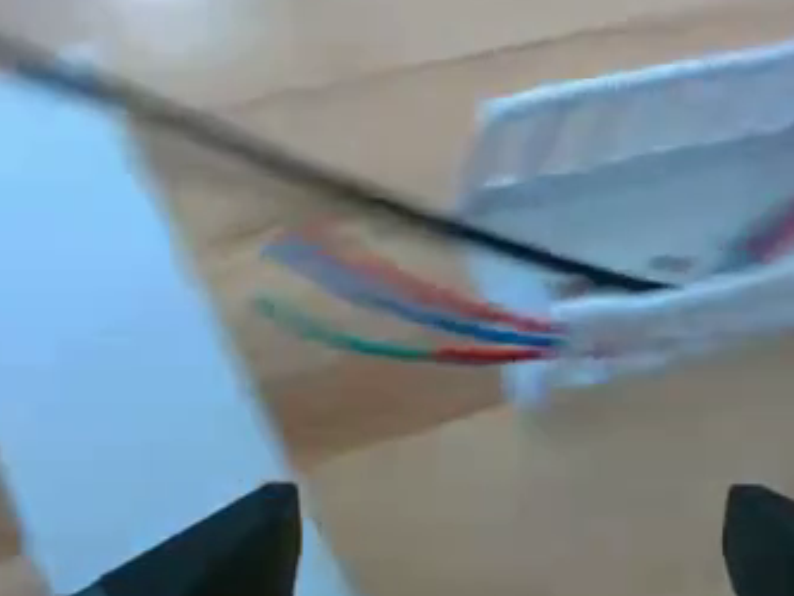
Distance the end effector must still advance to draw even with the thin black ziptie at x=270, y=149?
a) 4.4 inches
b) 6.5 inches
a
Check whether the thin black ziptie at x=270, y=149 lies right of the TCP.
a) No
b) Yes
a
